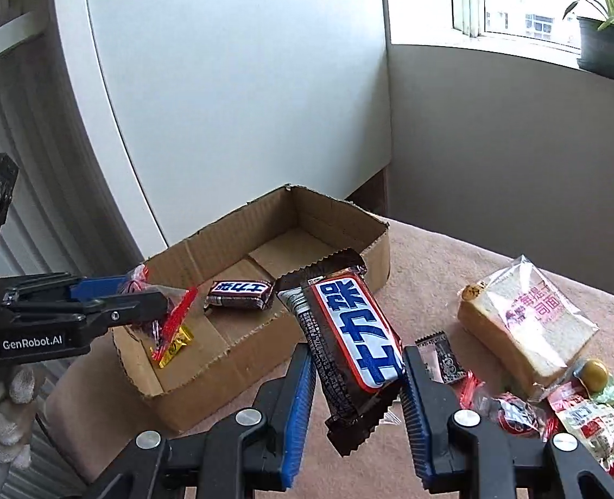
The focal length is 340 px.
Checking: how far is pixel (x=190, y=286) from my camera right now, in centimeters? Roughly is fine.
That's 37 cm.
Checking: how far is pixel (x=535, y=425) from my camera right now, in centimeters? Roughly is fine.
That's 16 cm.
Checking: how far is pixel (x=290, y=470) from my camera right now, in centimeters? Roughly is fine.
That's 7 cm.
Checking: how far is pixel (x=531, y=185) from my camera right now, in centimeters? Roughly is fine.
That's 62 cm.
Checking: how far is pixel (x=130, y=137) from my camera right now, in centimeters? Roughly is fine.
That's 34 cm.
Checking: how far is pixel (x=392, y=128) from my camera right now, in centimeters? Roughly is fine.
That's 79 cm.
